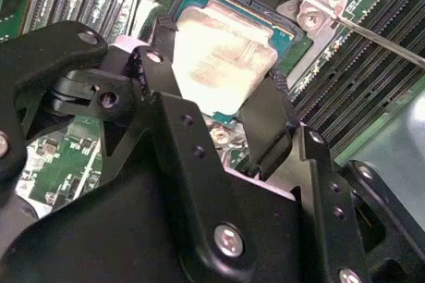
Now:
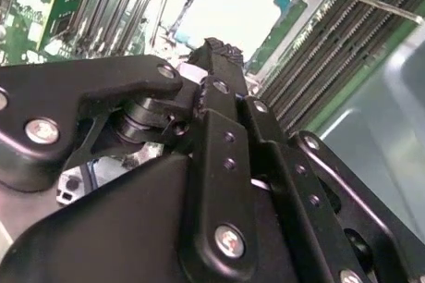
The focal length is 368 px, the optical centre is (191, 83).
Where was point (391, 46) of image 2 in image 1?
[418, 89]
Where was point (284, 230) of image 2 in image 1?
on the gripper
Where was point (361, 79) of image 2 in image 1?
[378, 127]
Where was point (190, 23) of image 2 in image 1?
hidden
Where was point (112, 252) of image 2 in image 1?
on the gripper
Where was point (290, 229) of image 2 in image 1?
on the gripper
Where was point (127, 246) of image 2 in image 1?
on the gripper
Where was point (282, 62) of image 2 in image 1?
hidden
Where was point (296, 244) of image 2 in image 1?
on the gripper
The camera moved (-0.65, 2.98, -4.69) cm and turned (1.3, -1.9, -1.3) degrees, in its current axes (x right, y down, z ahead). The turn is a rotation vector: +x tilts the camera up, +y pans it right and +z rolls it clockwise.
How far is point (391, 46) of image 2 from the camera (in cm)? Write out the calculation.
Match in image 1: (418, 89)
Lens distortion: small
Corrected for the turn = (418, 89) rotated by (-1.3, 1.9, 1.3) degrees = (435, 103)
Disparity in y = 103 - 46 = 57 px
Pixels from centre = 103 - 83 = 20 px
Depth = (focal length × move down - pixels from centre × move ahead) / disparity = (368 × 2.98 - 20 × (-4.69)) / 57 = (1096.64 - (-93.8)) / 57 = 1190.44 / 57 = 20.9 cm
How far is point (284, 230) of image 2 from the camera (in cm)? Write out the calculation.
Match in image 1: it moves with the camera, so can't triangulate
Depth by eye ≈ 8.1 cm
